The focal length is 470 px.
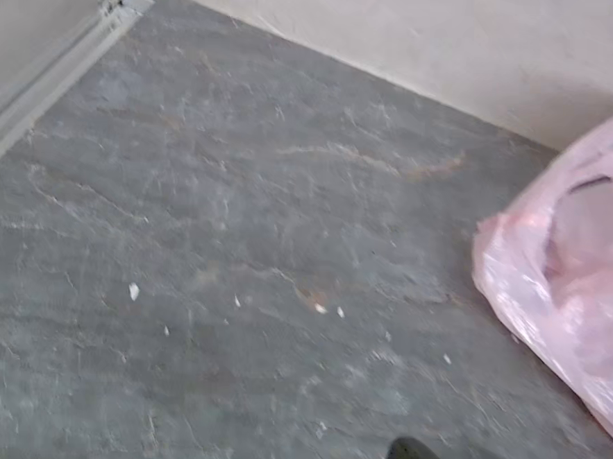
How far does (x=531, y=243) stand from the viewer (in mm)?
376

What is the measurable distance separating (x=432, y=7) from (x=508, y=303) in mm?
270

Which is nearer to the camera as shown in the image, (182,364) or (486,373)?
(182,364)

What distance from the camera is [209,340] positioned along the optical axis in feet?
0.995

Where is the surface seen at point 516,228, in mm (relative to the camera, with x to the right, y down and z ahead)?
(133, -1, 375)

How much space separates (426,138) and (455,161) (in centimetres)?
3.2

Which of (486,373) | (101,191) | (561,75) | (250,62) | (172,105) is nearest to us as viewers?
(101,191)

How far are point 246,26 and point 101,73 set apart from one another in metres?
0.174

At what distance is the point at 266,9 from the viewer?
520mm

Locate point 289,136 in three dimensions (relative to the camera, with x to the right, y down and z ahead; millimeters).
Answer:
(-20, -79, 438)

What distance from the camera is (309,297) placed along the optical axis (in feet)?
1.149

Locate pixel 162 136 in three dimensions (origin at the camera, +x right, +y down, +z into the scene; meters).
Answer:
(-0.125, -0.076, 0.388)

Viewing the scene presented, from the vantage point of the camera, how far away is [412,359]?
354 millimetres

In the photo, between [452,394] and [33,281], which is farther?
[452,394]

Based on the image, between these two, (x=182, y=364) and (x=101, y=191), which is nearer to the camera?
(x=182, y=364)

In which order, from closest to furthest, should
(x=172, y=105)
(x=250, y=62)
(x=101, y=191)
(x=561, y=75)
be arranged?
(x=101, y=191) → (x=172, y=105) → (x=250, y=62) → (x=561, y=75)

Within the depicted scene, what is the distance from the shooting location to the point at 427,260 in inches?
16.12

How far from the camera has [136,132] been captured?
0.380 m

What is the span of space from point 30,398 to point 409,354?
0.818 feet

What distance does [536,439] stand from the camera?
1.164 feet

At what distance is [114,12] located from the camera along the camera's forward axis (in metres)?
0.491

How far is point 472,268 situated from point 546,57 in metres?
0.213

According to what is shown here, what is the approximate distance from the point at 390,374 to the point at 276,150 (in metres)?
0.191
